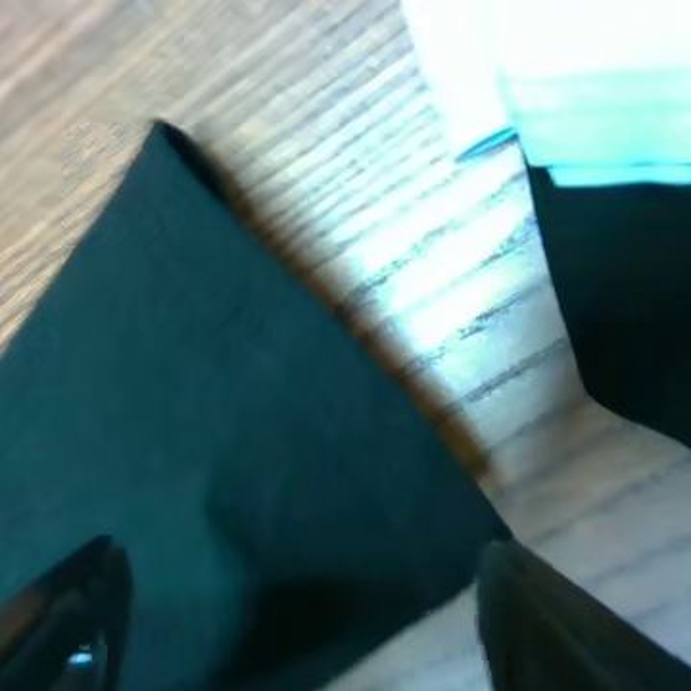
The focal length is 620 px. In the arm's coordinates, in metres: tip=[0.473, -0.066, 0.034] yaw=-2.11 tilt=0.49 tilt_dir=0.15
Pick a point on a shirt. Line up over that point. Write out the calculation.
Shirt: at (194, 405)
Spot straight below the gripper: (359, 498)
Gap right in the picture: about -0.039 m
Gap up in the picture: about 0.018 m
Picture right, in the arm's axes = (cos(yaw), sin(yaw)) = (cos(-2.11), sin(-2.11)) = (-0.513, -0.858)
Picture up, in the arm's axes = (-sin(yaw), cos(yaw)) = (0.858, -0.513)
Move = gap right * picture right + gap up * picture up = -0.039 * (-0.513, -0.858) + 0.018 * (0.858, -0.513) = (0.035, 0.024) m
Goal = tip + move = (0.473, -0.066) + (0.035, 0.024) = (0.508, -0.042) m
Length of the move = sqrt(0.035^2 + 0.024^2) = 0.042 m
Lined up already (within 0.02 m)? 0.042 >= 0.02, so no
